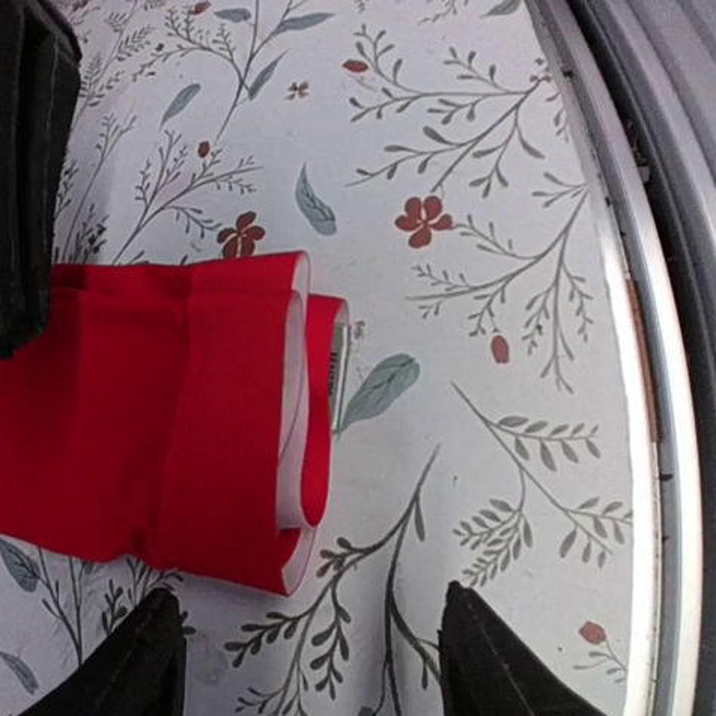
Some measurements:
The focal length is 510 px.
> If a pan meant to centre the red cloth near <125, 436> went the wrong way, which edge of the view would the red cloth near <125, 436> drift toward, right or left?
Left
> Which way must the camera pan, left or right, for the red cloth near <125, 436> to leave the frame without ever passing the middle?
Right
